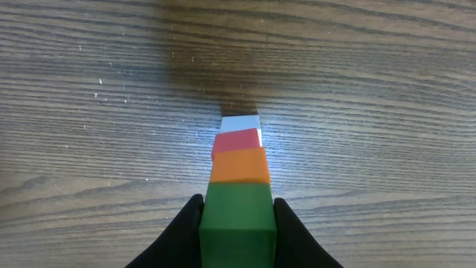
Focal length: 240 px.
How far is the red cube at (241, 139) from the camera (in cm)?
13.3
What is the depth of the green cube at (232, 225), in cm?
8.2
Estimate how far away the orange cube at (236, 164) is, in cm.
11.1
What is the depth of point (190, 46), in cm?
15.4
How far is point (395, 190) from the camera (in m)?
0.20
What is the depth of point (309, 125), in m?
0.17
